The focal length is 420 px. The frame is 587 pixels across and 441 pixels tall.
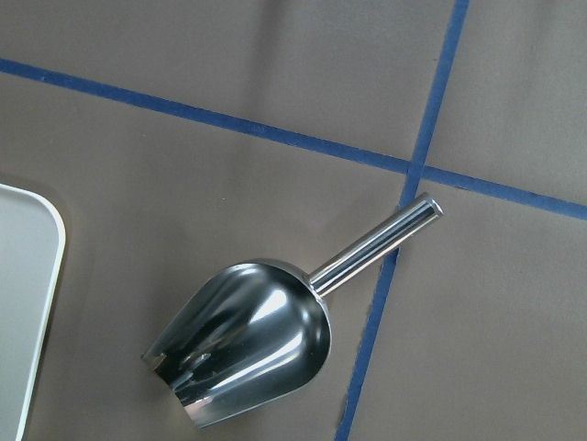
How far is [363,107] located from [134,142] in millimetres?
174

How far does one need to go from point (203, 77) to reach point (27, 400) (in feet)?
0.939

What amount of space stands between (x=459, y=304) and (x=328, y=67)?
20.1cm

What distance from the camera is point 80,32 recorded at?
317 mm

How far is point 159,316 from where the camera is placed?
330mm

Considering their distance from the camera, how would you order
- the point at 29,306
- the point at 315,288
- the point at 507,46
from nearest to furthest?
the point at 315,288 < the point at 507,46 < the point at 29,306

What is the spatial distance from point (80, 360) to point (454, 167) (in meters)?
0.324

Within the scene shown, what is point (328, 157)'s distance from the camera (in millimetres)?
316

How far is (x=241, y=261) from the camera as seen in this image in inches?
12.84

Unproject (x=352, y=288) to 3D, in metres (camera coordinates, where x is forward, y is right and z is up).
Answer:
(0.322, 0.044, -0.053)

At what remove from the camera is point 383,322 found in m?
0.322

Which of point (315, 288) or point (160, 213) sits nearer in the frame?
point (315, 288)

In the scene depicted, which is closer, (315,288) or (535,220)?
(315,288)

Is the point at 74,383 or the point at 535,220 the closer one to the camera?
the point at 535,220

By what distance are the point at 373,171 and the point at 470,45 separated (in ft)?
0.373

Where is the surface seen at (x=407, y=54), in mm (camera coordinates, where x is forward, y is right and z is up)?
(309, 82, 120)

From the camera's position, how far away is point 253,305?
293 millimetres

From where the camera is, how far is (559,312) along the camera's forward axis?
0.317 meters

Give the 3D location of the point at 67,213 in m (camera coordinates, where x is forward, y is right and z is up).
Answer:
(0.327, -0.175, 0.004)

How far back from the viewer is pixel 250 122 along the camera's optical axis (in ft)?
1.039

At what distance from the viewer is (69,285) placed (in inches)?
13.01

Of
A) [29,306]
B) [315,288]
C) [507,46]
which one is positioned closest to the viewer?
[315,288]

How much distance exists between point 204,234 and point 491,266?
0.217 metres
